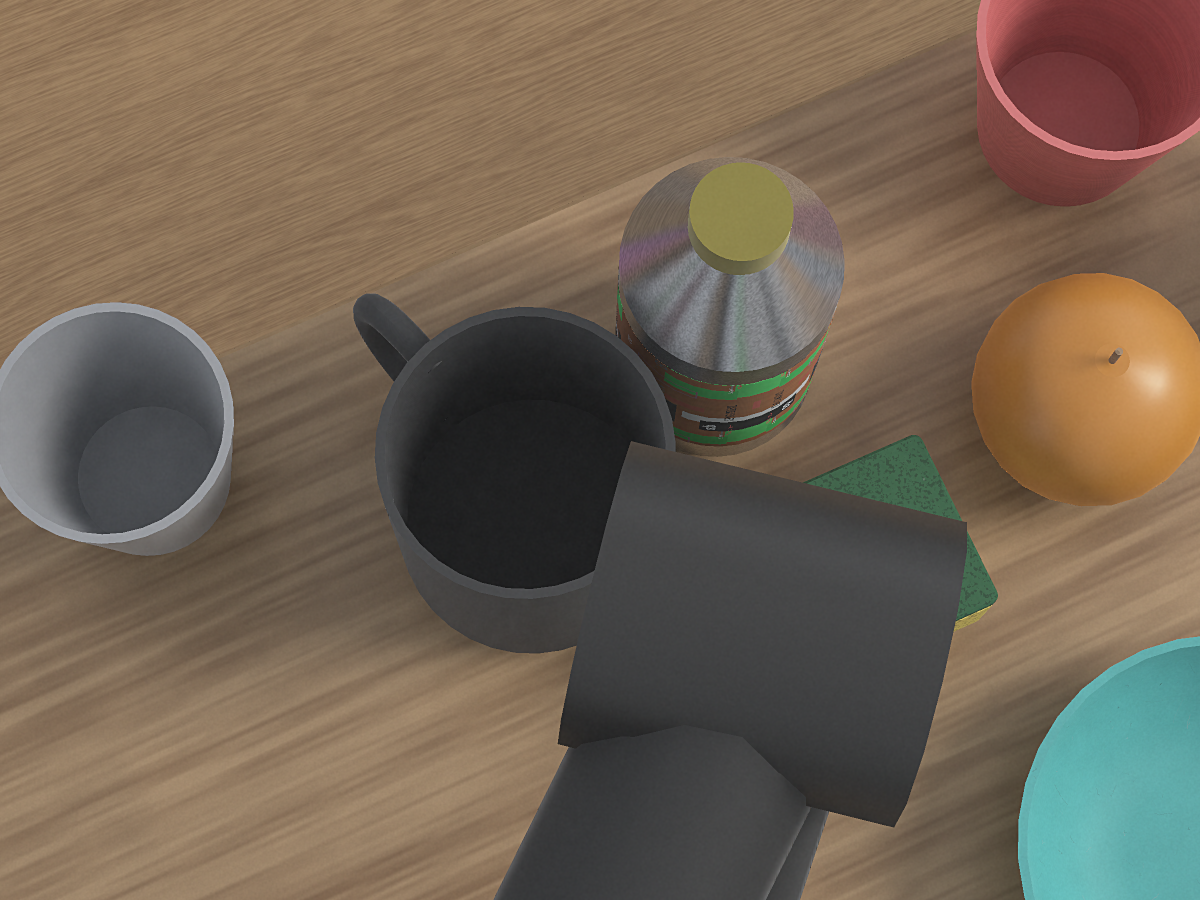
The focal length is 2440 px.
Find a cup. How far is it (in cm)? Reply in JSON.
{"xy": [116, 429], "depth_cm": 84.1}
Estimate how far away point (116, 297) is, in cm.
168.8
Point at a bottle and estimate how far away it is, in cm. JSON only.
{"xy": [729, 298], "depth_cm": 72.1}
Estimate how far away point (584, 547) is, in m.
0.832
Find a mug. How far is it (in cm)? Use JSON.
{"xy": [506, 461], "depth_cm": 84.0}
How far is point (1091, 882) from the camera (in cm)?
80.4
